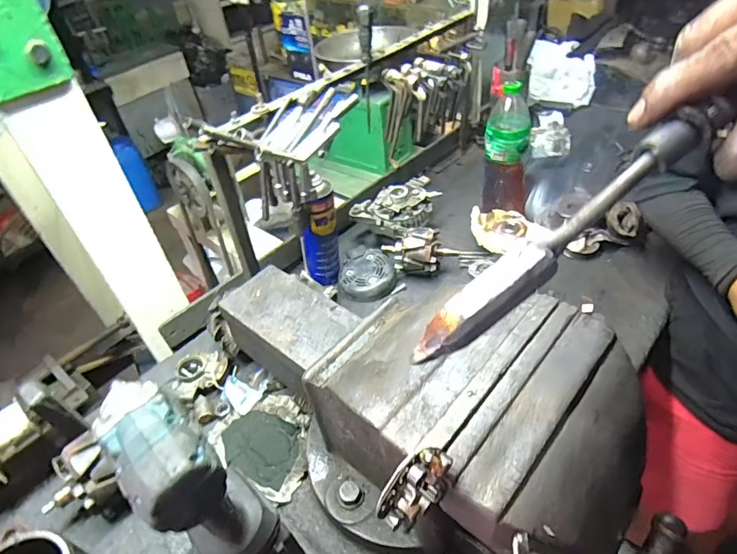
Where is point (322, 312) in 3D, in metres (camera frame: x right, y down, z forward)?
(-0.060, 0.046, 0.599)

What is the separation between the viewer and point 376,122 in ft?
3.630

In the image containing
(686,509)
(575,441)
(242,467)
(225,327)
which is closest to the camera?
(575,441)

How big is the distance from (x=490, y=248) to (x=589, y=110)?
2.258 feet

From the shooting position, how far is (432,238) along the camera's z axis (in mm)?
808

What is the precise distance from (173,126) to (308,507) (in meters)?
2.430

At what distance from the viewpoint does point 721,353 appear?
66.9 centimetres

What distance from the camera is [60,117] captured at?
63.2 cm

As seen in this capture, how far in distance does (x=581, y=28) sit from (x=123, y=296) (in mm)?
1305

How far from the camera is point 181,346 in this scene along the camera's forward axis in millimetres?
785

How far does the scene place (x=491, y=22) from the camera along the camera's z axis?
49.06 inches

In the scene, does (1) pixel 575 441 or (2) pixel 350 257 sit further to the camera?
(2) pixel 350 257

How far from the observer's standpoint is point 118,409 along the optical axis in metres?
0.359

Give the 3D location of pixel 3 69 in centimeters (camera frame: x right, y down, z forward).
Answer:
(-44.8, -25.4, 56.4)

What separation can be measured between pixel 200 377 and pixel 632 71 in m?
1.271

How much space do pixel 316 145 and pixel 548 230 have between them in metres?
0.484

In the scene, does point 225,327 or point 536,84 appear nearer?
point 225,327

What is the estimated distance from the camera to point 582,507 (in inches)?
12.46

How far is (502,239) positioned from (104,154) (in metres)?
0.677

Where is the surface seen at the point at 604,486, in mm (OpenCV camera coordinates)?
(170, 151, 330)

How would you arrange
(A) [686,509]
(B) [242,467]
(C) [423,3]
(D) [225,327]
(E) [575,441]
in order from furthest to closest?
(C) [423,3], (A) [686,509], (D) [225,327], (B) [242,467], (E) [575,441]

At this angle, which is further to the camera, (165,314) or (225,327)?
(165,314)

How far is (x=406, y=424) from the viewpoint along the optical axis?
34.3cm
